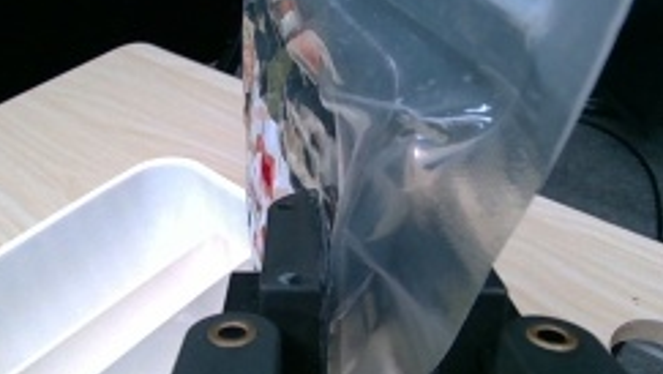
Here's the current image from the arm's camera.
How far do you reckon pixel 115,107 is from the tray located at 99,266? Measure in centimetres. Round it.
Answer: 26
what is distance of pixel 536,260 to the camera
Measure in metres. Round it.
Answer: 0.36
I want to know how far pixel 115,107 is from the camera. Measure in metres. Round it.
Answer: 0.52
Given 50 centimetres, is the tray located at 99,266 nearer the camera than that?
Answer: yes
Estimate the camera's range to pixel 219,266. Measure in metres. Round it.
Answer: 0.29
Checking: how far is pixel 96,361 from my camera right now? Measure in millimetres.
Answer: 258
